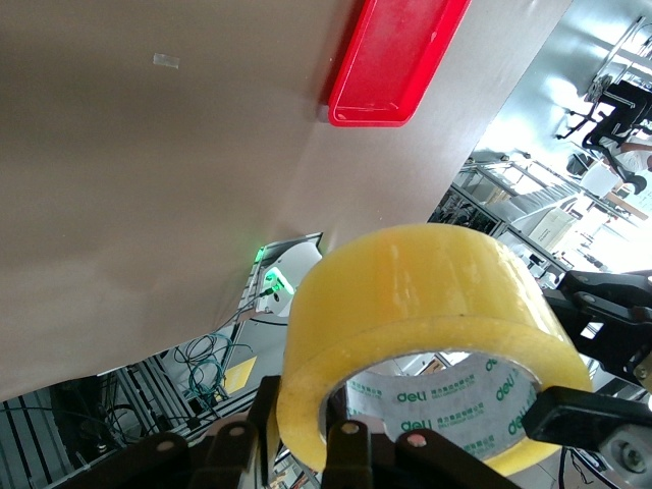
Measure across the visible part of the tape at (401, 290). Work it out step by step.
True size: about 8.9 cm
Edge pixels: (287, 345), (576, 351)
Size in pixels = sqrt((576 - 287)^2 + (351 - 345)^2) = 289 px
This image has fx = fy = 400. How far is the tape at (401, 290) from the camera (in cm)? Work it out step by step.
Depth = focal length * true size / size in pixels = 400 * 8.9 / 289 = 12.3 cm
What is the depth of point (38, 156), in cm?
45.2
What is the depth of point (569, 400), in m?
0.122
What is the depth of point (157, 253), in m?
0.679
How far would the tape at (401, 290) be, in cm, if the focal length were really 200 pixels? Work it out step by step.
Depth = focal length * true size / size in pixels = 200 * 8.9 / 289 = 6.2 cm
